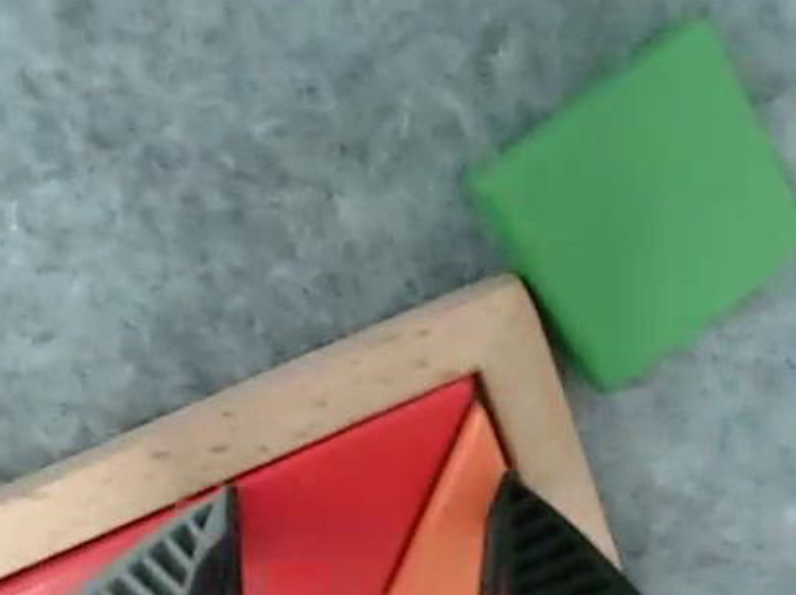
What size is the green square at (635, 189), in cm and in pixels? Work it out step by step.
Physical span ≈ 3.6 cm
Opposite edges: (572, 102), (725, 312)
Span in pixels = √((725 − 572)² + (312 − 102)²) = 260 px
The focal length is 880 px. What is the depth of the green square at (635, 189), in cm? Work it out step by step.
Distance from the camera = focal length × physical span / span in pixels = 880 × 3.6 / 260 = 12.2 cm
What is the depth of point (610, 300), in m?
0.119
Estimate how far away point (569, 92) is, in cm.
11.9
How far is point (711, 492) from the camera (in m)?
0.137
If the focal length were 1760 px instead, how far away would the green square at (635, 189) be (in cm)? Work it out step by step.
Distance from the camera = focal length × physical span / span in pixels = 1760 × 3.6 / 260 = 24.4 cm
